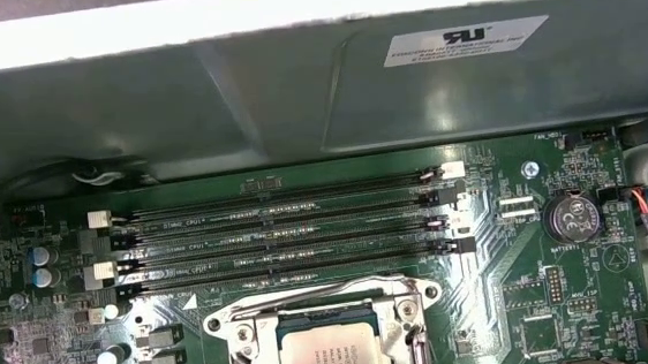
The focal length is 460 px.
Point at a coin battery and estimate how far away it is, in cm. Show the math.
Position in the image: (574, 215)
Opposite edges: (545, 221), (600, 216)
Apparent size = √((600 - 545)² + (221 - 216)²) = 55 px
True size ≈ 2.3 cm
Distance from the camera = focal length × true size / apparent size = 460 × 2.3 / 55 = 19.2 cm
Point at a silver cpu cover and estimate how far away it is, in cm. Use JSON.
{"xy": [242, 353], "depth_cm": 19.2}
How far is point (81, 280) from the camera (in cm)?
19.5
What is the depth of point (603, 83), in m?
0.14
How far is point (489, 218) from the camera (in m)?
0.20
